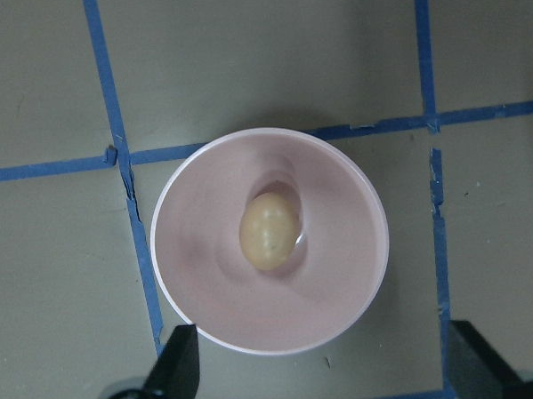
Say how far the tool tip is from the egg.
13.5 cm
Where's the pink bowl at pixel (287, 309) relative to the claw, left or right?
left
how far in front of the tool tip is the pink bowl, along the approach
13.9 cm
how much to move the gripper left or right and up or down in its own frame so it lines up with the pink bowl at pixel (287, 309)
left 1.2 cm, then down 4.8 cm
